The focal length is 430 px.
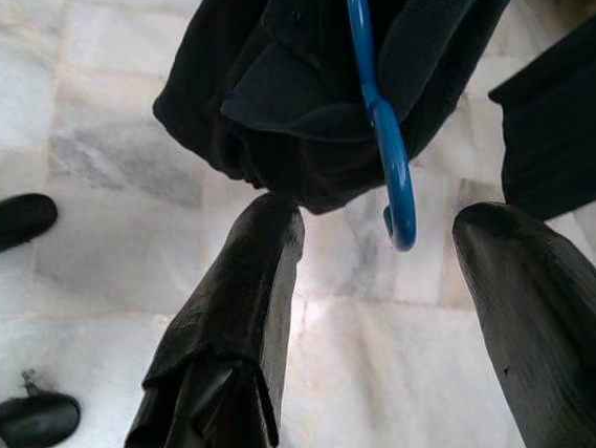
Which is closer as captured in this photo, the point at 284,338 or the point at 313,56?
the point at 284,338

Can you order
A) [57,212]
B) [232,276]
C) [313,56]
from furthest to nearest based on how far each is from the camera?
1. [57,212]
2. [313,56]
3. [232,276]

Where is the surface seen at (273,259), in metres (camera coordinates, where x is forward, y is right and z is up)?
(0.071, -0.004, -0.006)

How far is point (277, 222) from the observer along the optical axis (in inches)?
3.25

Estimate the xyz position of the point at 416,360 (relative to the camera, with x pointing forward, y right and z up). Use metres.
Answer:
(0.824, 0.231, -0.264)

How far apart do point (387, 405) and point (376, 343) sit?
110 millimetres

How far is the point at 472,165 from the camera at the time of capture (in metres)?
1.003

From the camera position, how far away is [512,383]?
2.95 inches

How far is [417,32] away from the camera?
0.365 feet

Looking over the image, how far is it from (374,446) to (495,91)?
72.6cm

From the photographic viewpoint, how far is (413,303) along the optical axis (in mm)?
850

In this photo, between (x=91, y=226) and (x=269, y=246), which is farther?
(x=91, y=226)

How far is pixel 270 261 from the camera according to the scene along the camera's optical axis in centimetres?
7.0

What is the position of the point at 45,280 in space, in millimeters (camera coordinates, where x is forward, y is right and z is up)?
(619, -363, -81)

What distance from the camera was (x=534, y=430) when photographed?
6.8 cm

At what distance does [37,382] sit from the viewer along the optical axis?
1.928ft

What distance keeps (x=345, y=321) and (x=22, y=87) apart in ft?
2.215

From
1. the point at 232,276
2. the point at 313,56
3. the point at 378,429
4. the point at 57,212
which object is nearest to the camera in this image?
the point at 232,276

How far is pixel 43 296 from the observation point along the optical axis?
0.613 metres

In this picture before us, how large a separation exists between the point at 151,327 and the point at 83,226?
188 millimetres

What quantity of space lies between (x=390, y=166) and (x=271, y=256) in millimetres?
46

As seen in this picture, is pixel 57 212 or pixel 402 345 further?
pixel 402 345
